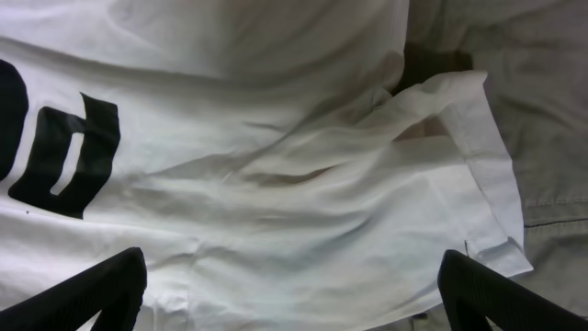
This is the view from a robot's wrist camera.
**If I'm looking through this camera, how far away is the surface at (x=126, y=269)? Answer in millimeters. Roughly is fine. Write numbers in words.**
Eighty-five millimetres

**If I'm looking through this camera, how far away is the surface at (x=492, y=167)? Answer in millimeters. Roughly is fine. Write numbers in words.**
One hundred sixty-two millimetres

**If I'm looking through this camera, how far away is the surface at (x=306, y=300)? Answer in millimeters. Roughly is fine. Write numbers in words.**
One hundred ninety-four millimetres

**If I'm looking through this camera, how far away is the surface at (x=501, y=201)? Answer in millimeters. Roughly is fine. Write numbers in words.**
One hundred sixty-eight millimetres

**If I'm looking through this camera, how far away is the surface at (x=145, y=91)? Answer in millimeters. Roughly is fine. Write numbers in words.**
One hundred seventy-three millimetres

**If I'm looking through this camera, how far away is the surface at (x=148, y=193)? Answer in millimeters. Roughly is fine. Write numbers in words.**
One hundred eighty-seven millimetres

**If you measured straight from the surface at (x=286, y=109) to the surface at (x=501, y=201) with a ruler, what would you get? Answer in millimeters. Roughly is fine. Write numbers in words.**
One hundred thirty-three millimetres

**Please tell me the depth of the surface at (x=286, y=109) as seen from the camera. Answer in millimeters. Roughly is fine. Write numbers in words.**
One hundred seventy-two millimetres

